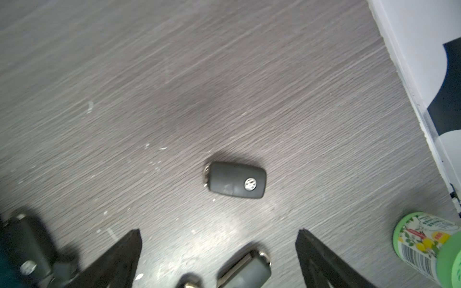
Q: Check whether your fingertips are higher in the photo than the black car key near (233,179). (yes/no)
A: No
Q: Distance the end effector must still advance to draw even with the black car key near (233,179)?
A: About 3.1in
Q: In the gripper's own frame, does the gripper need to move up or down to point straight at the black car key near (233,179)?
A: Down
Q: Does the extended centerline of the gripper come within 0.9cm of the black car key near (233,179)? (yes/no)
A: No
